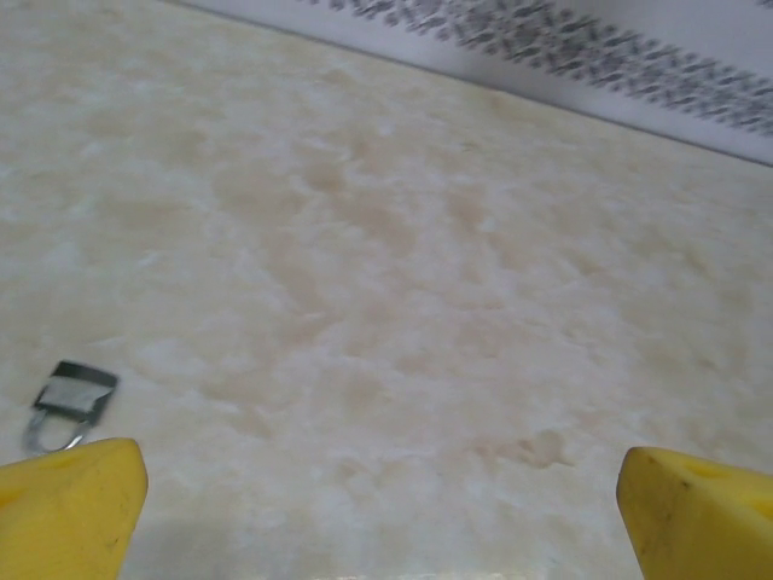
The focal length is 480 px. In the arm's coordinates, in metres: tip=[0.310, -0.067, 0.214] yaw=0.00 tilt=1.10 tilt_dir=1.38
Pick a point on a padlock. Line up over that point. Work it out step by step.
Padlock: pixel (70, 399)
Going straight down, the gripper lands at: (252, 562)
Error right in the image ≈ -0.109 m
Error up in the image ≈ 0.071 m
Image right, in the arm's axes = (cos(yaw), sin(yaw)) = (cos(0.00), sin(0.00)) = (1.000, 0.000)
Image up, in the arm's axes = (-sin(yaw), cos(yaw)) = (0.000, 1.000)
Move = error right * image right + error up * image up = -0.109 * (1.000, 0.000) + 0.071 * (0.000, 1.000) = (-0.109, 0.071) m
New position = tip + move = (0.310, -0.067) + (-0.109, 0.071) = (0.201, 0.004) m
Length of the move = sqrt((-0.109)^2 + 0.071^2) = 0.130 m
Already lined up (within 0.02 m)? 0.130 >= 0.02, so no
